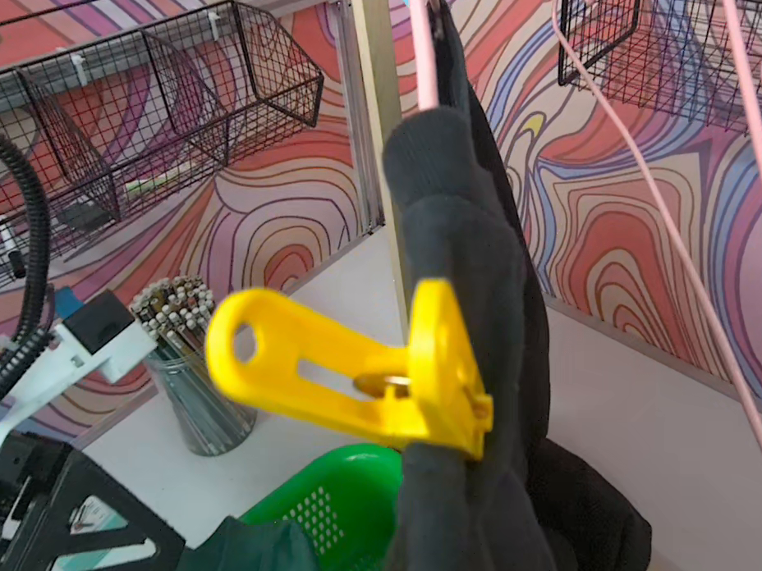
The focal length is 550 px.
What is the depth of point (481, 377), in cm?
10.1
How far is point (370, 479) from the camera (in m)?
0.521
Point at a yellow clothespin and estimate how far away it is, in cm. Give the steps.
Location: (418, 369)
Edges: (208, 333), (478, 372)
Apparent span = √((478 − 208)² + (372 − 333)²) = 273 px
Actual span ≈ 4.3 cm
Distance from the camera = focal length × actual span ÷ apparent span = 550 × 4.3 ÷ 273 = 8.7 cm
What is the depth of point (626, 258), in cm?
72.3
